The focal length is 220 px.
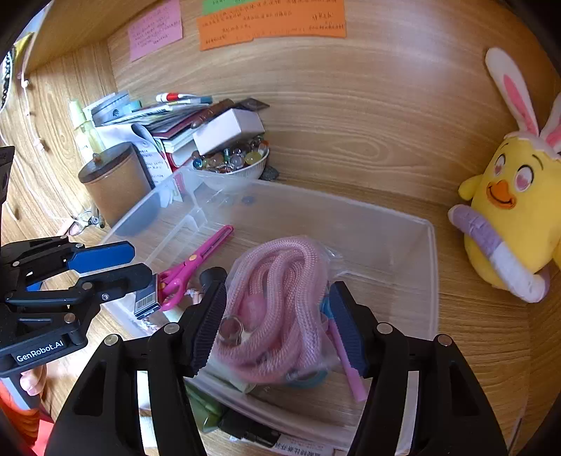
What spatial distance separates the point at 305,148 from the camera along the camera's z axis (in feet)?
0.96

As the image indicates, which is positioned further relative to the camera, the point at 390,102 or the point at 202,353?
the point at 390,102

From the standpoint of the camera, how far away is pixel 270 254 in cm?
17.4

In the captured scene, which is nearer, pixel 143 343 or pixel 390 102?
pixel 143 343

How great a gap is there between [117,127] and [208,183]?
0.16 meters

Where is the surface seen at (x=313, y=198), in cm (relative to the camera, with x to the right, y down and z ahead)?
(3.0, -2.8, 17.4)

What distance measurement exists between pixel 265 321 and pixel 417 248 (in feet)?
0.43

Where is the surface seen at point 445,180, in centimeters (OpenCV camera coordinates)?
(24.1, -7.4, 23.2)

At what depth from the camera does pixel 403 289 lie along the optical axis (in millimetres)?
166

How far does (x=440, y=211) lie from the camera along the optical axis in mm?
251

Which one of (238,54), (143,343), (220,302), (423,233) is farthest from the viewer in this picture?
(238,54)

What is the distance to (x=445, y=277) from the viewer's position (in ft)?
0.59

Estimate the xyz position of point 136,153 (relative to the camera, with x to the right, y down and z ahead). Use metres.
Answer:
(-0.200, -0.114, 0.248)

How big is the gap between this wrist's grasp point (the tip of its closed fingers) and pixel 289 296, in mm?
14

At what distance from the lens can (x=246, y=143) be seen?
0.892ft

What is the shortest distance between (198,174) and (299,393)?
0.22 meters

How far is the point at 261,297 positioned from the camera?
0.14 metres

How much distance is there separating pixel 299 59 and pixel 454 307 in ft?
1.09

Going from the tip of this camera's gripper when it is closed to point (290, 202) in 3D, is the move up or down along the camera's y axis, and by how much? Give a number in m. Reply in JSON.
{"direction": "up", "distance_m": 0.063}

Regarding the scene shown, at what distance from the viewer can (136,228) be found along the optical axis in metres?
0.18

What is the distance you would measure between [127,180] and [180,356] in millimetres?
245

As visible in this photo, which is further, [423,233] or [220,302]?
[423,233]

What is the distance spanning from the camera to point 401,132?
221 mm

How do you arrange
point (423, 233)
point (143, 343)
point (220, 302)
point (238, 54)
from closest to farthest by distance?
point (143, 343) → point (220, 302) → point (423, 233) → point (238, 54)

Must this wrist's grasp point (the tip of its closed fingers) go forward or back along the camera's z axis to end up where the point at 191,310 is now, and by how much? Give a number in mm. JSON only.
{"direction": "back", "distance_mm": 41}

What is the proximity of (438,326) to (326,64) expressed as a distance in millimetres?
310

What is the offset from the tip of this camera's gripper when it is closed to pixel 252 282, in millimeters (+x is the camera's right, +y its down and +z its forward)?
(-19, 0, 25)
